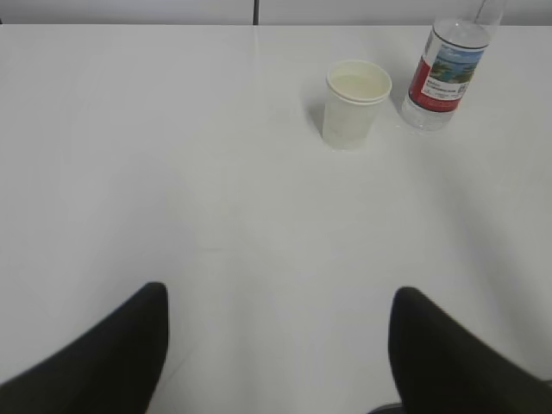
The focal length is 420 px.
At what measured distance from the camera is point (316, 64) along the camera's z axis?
0.627m

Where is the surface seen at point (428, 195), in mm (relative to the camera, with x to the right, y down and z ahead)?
(167, 3, 468)

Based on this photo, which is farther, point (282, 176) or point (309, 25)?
point (309, 25)

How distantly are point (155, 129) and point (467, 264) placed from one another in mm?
370

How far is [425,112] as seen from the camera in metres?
0.520

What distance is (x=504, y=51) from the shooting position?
692mm

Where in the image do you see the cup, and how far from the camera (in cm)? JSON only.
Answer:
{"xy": [354, 103], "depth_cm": 44.3}

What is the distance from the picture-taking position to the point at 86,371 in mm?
75

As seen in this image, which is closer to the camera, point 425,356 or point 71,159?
point 425,356

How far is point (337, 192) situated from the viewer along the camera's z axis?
0.461m

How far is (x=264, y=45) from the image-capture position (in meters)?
0.651

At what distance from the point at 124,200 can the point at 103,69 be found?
241 mm

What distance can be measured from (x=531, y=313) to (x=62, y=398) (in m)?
0.415

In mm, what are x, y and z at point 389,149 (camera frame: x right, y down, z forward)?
(137, -52, 514)

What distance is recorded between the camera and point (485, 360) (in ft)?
0.273

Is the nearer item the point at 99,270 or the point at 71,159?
the point at 99,270

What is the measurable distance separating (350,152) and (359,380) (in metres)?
0.262

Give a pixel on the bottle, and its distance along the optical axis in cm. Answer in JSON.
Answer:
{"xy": [446, 77], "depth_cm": 47.7}

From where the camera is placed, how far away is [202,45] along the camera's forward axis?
63.8 centimetres
